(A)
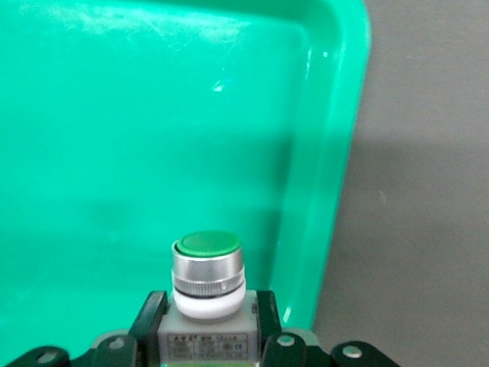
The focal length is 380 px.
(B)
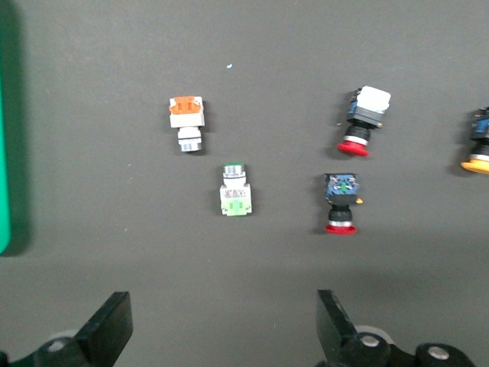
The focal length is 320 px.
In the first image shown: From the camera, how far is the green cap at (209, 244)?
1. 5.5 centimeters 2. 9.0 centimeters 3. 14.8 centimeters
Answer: 3. 14.8 centimeters
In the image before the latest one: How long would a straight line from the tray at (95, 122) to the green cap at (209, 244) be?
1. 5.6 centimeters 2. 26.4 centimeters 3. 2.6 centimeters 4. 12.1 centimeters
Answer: 4. 12.1 centimeters
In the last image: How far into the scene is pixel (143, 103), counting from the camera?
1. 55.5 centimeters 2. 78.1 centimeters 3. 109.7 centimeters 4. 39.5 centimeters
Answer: 4. 39.5 centimeters
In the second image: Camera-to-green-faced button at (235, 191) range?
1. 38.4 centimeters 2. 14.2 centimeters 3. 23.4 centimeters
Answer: 1. 38.4 centimeters
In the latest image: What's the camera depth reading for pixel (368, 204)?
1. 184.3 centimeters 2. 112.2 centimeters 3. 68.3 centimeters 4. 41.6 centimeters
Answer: 4. 41.6 centimeters
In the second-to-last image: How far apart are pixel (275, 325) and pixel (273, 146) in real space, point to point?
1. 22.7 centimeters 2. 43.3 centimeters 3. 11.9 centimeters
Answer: 3. 11.9 centimeters
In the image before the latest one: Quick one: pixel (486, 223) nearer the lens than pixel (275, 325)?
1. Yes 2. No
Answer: 2. No
